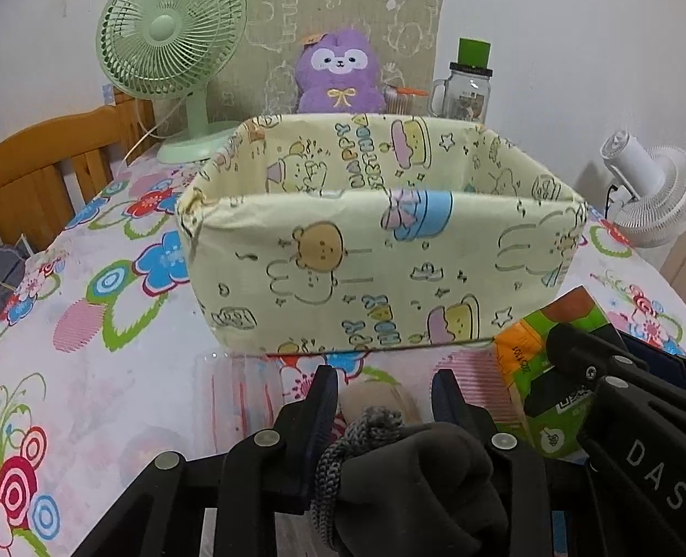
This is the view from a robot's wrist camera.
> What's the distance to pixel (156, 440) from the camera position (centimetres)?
The camera is 14.4 centimetres from pixel (156, 440).
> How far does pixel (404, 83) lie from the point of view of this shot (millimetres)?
It's 566 millimetres away.
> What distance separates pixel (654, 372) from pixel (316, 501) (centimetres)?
Close to 13.4 centimetres.
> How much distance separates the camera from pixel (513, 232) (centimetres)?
Its depth is about 13.6 centimetres.
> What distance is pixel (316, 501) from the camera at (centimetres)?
6.6 centimetres from the camera.
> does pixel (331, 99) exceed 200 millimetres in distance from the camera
Yes.
